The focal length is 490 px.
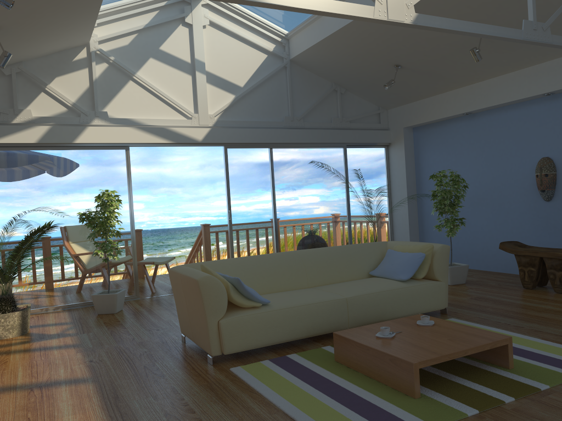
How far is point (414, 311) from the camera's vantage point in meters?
4.24

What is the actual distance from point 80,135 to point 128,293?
2.05 metres

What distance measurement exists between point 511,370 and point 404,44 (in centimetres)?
431

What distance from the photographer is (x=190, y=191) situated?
1319cm

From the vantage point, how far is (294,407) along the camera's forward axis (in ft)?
8.68

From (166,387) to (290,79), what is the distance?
5248mm

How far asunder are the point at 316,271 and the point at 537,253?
8.24 feet

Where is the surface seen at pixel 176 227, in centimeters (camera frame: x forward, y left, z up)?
(1307, 281, -46)

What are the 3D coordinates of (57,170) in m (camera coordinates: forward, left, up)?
(5.88, 2.70, 0.49)

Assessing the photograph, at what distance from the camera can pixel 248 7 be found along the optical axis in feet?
22.2

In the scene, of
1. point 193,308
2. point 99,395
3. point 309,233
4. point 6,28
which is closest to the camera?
point 99,395

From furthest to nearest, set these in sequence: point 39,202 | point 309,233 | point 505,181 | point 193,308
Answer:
point 309,233
point 505,181
point 39,202
point 193,308

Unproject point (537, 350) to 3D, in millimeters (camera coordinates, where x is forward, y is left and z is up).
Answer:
(3315, -1747, -955)

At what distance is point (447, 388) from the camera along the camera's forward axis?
2.76 metres

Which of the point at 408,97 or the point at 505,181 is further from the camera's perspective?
the point at 408,97

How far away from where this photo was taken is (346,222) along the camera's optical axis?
7717mm

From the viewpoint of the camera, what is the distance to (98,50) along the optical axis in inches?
238

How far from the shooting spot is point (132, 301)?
20.2 ft

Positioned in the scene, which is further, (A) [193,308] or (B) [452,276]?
(B) [452,276]

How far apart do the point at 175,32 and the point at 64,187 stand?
2.52 meters

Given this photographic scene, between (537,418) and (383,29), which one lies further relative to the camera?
(383,29)

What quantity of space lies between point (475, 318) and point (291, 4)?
3.09 m

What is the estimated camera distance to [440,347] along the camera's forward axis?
289cm
